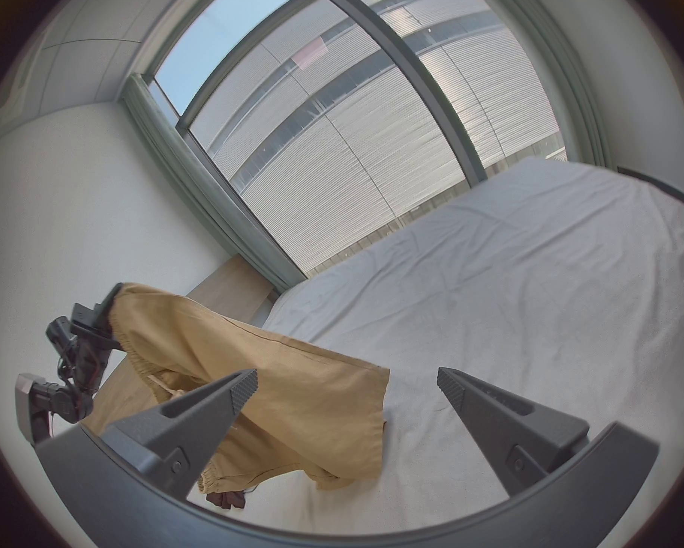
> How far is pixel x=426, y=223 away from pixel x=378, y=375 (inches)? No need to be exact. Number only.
33
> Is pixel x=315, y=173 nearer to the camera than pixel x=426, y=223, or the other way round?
pixel x=426, y=223
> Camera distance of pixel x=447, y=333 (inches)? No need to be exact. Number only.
16
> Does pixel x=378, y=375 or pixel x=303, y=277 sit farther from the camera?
pixel x=303, y=277
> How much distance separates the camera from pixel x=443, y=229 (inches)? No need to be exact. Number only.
30
